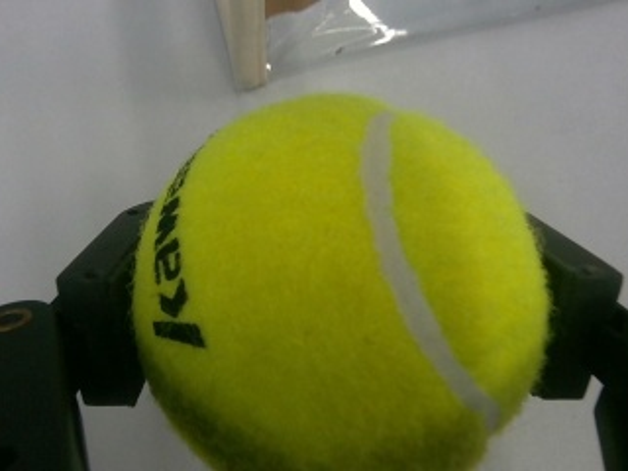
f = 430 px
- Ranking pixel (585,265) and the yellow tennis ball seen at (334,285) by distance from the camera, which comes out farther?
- That would be pixel (585,265).
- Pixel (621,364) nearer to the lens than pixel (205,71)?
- Yes
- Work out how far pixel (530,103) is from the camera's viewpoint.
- Depth: 5.4 inches.
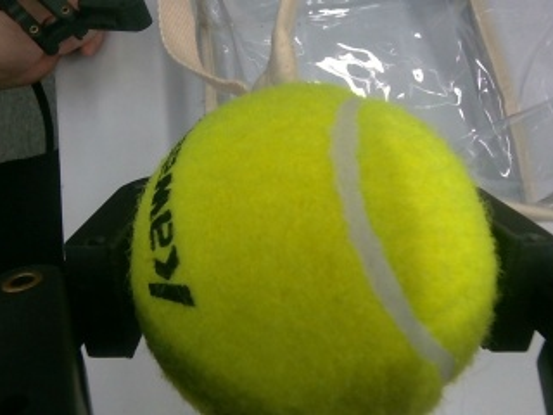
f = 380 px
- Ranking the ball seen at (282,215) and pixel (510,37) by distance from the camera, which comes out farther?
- That would be pixel (510,37).
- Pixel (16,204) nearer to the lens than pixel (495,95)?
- No
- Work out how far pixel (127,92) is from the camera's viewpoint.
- Depth: 13.2 inches.
